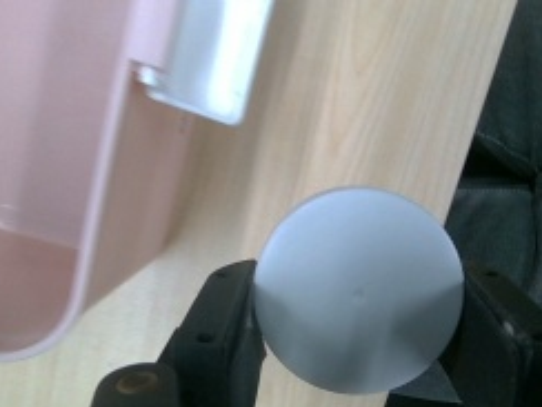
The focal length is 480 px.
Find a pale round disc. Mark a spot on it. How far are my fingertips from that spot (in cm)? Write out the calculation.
Where the fingertips would meet: pixel (347, 299), depth ≈ 11.4 cm
Pale round disc: pixel (360, 272), depth ≈ 9.1 cm
Ahead = object depth - fingertip depth = 9.1 - 11.4 = -2.3 cm
Right of the fingertips ≈ 0.1 cm
Down from the fingertips ≈ -0.6 cm
Straight-line distance = sqrt(ahead^2 + right^2 + down^2) = sqrt((-2.3)^2 + 0.1^2 + (-0.6)^2) = 2.4 cm
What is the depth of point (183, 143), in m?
0.235
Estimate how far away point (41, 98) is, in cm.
24.4
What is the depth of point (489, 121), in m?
0.371
